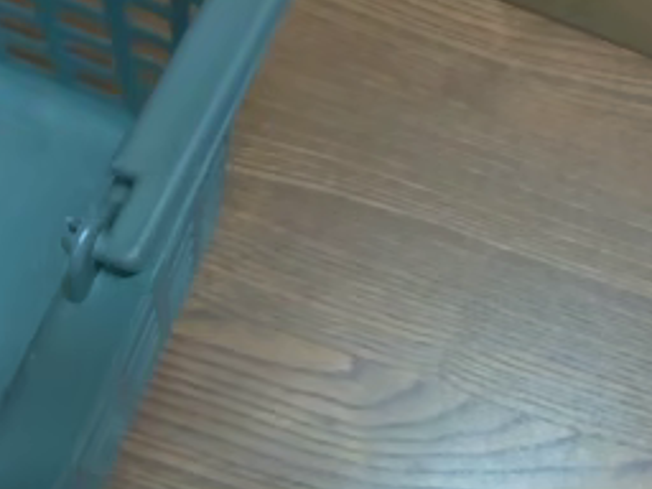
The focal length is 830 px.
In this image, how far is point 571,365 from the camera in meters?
0.459

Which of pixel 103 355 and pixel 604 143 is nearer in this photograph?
pixel 103 355

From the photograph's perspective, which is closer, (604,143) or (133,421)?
(133,421)

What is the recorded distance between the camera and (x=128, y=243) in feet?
0.556

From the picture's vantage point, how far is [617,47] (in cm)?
53.3

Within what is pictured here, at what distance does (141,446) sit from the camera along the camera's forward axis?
0.432m

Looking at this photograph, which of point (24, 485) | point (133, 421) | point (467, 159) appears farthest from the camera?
point (467, 159)

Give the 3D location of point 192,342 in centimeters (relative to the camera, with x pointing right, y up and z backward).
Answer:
(-6.9, -5.2, -45.2)

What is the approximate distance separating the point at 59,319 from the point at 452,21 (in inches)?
16.26

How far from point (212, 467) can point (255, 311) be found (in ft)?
0.277

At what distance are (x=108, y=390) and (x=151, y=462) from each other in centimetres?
27.4

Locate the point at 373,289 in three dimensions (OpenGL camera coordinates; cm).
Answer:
(2.8, -2.5, -46.8)

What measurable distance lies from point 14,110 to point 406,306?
0.763 feet

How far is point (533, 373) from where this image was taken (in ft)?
1.499

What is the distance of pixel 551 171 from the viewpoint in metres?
0.499

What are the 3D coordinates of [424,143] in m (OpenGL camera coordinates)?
(0.060, 0.061, -0.500)

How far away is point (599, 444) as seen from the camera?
17.55 inches

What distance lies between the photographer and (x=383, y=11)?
1.733 feet

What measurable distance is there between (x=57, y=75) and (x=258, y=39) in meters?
0.291

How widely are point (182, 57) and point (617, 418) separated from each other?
1.179ft

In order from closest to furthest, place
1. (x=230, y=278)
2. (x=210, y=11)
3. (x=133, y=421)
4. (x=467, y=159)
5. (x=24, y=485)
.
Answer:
1. (x=24, y=485)
2. (x=210, y=11)
3. (x=133, y=421)
4. (x=230, y=278)
5. (x=467, y=159)

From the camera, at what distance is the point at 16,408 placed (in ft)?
0.552

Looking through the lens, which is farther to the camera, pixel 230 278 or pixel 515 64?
pixel 515 64
